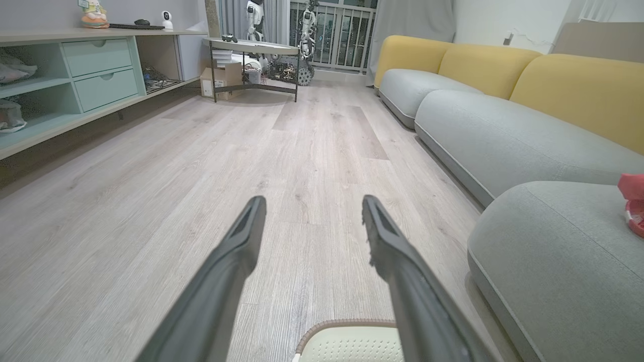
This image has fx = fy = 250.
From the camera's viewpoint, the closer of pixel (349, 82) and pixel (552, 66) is pixel (552, 66).
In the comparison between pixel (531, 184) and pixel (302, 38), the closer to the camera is pixel (531, 184).
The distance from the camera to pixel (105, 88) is 1.20 m.
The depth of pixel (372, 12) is 3.50 m.
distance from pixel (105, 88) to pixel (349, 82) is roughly 3.07 m
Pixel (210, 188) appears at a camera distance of 1.01 m.
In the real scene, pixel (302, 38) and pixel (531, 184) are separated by 3.13 m, point to point.
